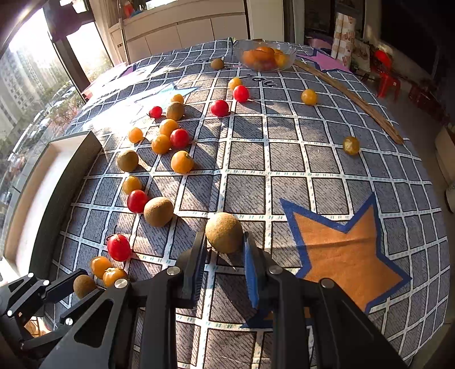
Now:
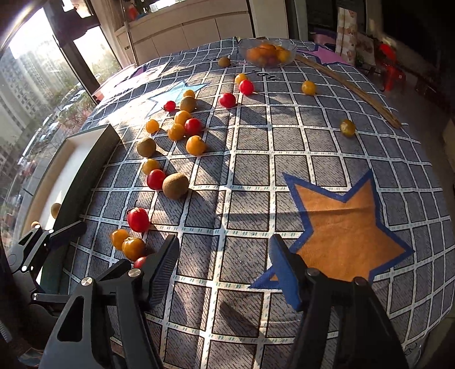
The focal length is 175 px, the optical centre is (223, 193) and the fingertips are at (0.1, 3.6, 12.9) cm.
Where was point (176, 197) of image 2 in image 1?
[159, 225]
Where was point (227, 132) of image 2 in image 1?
[218, 147]
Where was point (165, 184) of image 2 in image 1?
[146, 211]
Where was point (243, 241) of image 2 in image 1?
[235, 279]
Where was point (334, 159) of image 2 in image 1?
[337, 182]
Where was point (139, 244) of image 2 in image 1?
[121, 276]
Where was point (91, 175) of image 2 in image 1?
[71, 186]
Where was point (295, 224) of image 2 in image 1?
[292, 260]
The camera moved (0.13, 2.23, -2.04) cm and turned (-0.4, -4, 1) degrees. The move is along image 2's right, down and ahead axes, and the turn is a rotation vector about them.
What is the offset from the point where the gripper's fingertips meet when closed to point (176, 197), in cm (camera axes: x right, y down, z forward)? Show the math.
Same point in image 1: (159, 225)
Lens distortion: small
With the camera's turn undone = (159, 225) rotated by (0.4, 4, -1) degrees = (173, 224)
Disparity in y = 224 - 197 = 27 px
Pixels from centre = 224 - 193 = 31 px
Depth = (focal length * move down - pixels from centre * move ahead) / disparity = (175 * 2.23 - 31 * (-2.04)) / 27 = (390.25 - (-63.24)) / 27 = 453.49 / 27 = 16.8 cm
Right of the camera = (x - centre x) * depth / focal length = (176 - 223) * 16.8 / 175 = -4.5 cm
Down from the camera = (y - centre y) * depth / focal length = (197 - 193) * 16.8 / 175 = 0.4 cm
From the fingertips = (right, down, depth) - fingertips = (-4.5, 0.4, 16.8) - (0.1, 3.6, 12.9) = (-4.6, -3.2, 3.9) cm
If I closed now, would that point be between the fingertips? no
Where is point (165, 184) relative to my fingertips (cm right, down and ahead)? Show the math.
Same point in image 1: (146, 211)
Lens distortion: small
With the camera's turn undone = (146, 211) rotated by (0.4, 4, -1) degrees = (161, 210)
Disparity in y = 210 - 184 = 26 px
Pixels from centre = 210 - 193 = 17 px
Depth = (focal length * move down - pixels from centre * move ahead) / disparity = (175 * 2.23 - 17 * (-2.04)) / 26 = (390.25 - (-34.68)) / 26 = 424.93 / 26 = 16.3 cm
Right of the camera ~ -5.6 cm
Down from the camera ~ -0.9 cm
From the fingertips = (right, down, depth) - fingertips = (-5.6, -0.9, 16.3) - (0.1, 3.6, 12.9) = (-5.7, -4.5, 3.4) cm
If I closed now, would that point be between the fingertips? no
